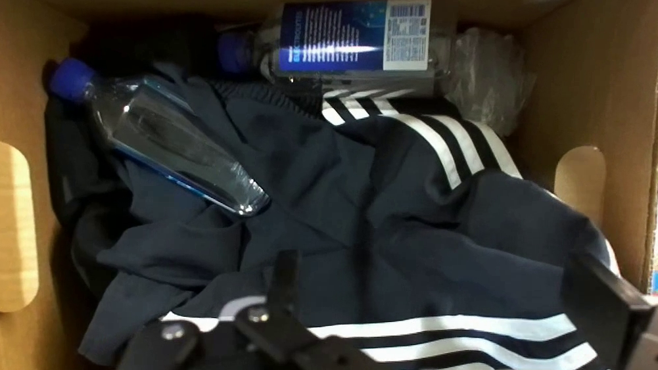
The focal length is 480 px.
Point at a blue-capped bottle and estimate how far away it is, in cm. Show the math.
Location: (145, 118)
Opposite edges: (146, 166), (181, 98)
Size in pixels = sqrt((181 - 146)^2 + (166 - 98)^2) = 76 px
Real size: about 5.9 cm
Distance = focal length * real size / size in pixels = 480 * 5.9 / 76 = 37.3 cm
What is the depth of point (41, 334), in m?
0.349
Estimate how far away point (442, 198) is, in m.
0.320
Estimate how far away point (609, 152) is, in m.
0.299
